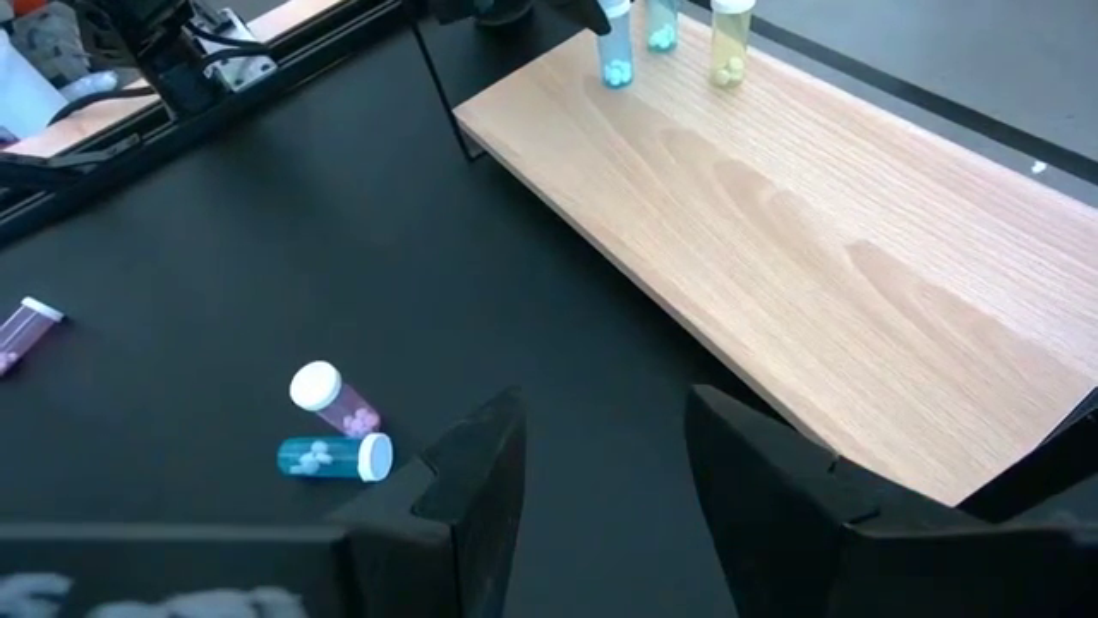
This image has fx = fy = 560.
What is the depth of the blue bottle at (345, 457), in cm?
32.4
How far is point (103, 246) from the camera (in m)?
0.488
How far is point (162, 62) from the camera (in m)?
0.507
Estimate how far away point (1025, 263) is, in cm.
27.0
